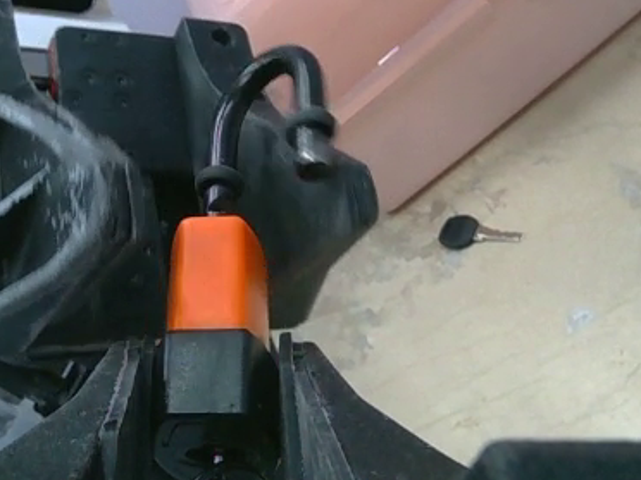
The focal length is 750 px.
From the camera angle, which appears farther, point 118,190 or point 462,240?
point 462,240

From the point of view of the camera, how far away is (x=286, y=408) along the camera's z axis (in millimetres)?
115

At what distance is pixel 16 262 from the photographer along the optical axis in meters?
0.17

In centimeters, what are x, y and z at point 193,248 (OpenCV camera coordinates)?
(-2.4, 0.2, 13.9)

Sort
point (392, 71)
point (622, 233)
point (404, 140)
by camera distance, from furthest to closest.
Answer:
point (404, 140) > point (392, 71) > point (622, 233)

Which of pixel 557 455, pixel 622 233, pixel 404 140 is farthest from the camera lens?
pixel 404 140

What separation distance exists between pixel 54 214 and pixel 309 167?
0.170 feet

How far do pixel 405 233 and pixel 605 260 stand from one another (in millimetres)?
160

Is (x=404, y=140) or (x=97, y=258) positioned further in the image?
(x=404, y=140)

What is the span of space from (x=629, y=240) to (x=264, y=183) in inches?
13.62

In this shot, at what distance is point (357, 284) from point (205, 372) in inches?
17.97

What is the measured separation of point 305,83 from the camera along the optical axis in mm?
160

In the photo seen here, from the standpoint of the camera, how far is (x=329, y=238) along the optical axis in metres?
0.16

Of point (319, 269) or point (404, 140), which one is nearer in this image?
point (319, 269)

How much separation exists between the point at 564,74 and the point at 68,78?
0.44 meters

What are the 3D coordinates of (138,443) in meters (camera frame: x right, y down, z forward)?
(-0.023, 0.026, 0.095)

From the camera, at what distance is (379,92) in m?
0.51

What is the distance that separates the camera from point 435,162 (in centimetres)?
57.3

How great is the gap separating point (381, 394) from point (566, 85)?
0.26 metres

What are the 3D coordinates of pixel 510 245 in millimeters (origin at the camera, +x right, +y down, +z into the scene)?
(123, 3, 511)

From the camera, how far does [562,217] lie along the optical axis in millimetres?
498

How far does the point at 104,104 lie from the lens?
21.0 cm

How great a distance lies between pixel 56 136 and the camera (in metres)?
0.14
